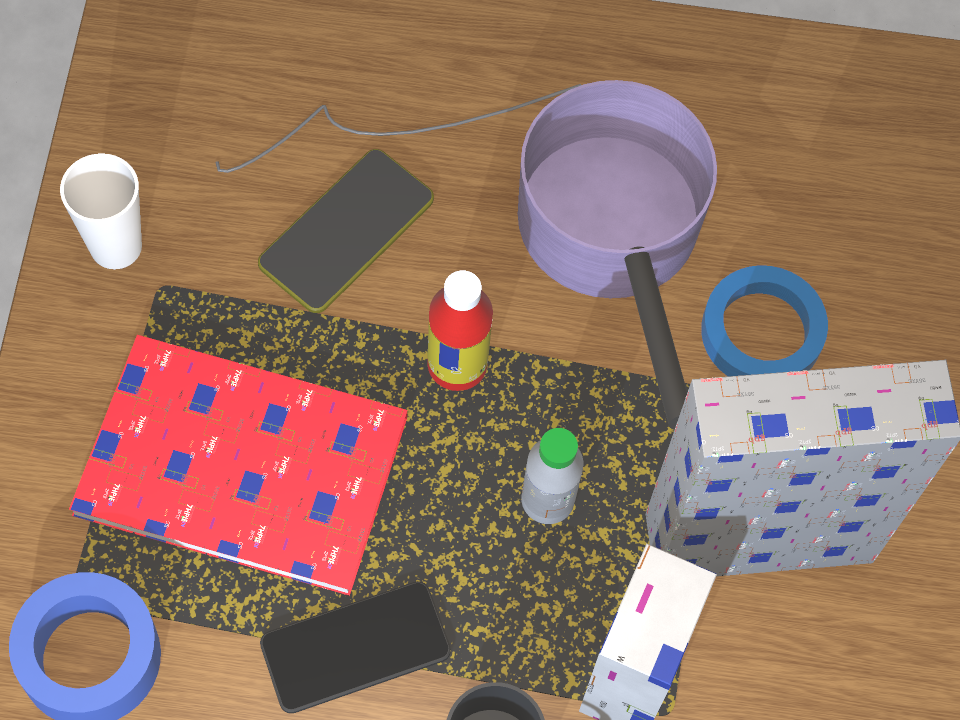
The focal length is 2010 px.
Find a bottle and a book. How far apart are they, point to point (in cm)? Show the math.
Bottle: pixel (552, 477), depth ≈ 161.1 cm
Book: pixel (240, 464), depth ≈ 169.3 cm
Gap across the image ≈ 26.0 cm
Depth gap = 169.3 − 161.1 = 8.2 cm
Total distance = √(gap across the image² + depth gap²) = √(26.0² + 8.2²) = 27.3 cm
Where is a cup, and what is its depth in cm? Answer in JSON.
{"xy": [102, 198], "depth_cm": 175.7}
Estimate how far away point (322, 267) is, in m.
1.779
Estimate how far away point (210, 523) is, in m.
1.671
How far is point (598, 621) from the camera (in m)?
1.668
